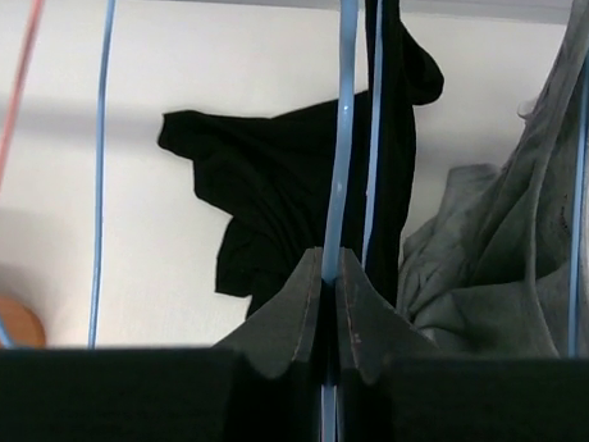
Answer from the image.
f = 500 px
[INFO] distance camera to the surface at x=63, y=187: 24.6 in
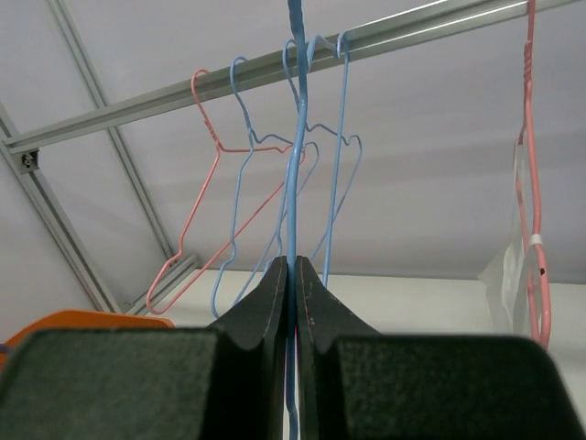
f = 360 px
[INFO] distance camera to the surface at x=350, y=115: 28.1 in
